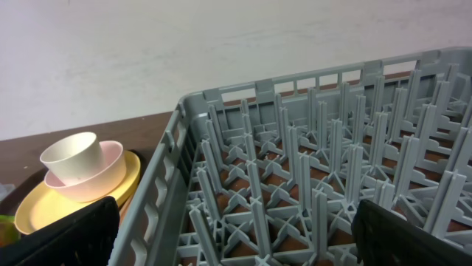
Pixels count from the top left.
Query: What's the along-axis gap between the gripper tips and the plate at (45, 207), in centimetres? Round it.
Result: 21 cm
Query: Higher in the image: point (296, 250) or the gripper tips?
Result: The gripper tips
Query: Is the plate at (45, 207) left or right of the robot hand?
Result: Left
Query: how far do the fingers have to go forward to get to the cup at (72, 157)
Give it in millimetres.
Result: 200 mm
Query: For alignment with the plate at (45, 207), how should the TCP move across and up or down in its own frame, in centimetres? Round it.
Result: 30 cm to the left, 19 cm down
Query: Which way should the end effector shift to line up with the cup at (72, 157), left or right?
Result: Left
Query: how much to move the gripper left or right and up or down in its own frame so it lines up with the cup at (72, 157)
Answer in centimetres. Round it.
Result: 22 cm to the left, 9 cm down
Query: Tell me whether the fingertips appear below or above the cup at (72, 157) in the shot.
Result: Below
